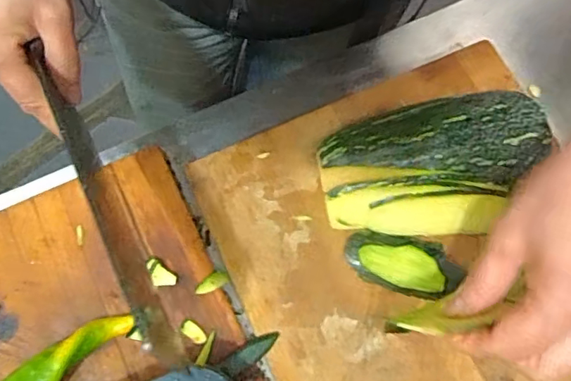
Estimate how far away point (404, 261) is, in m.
0.377
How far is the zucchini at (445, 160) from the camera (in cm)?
37.4
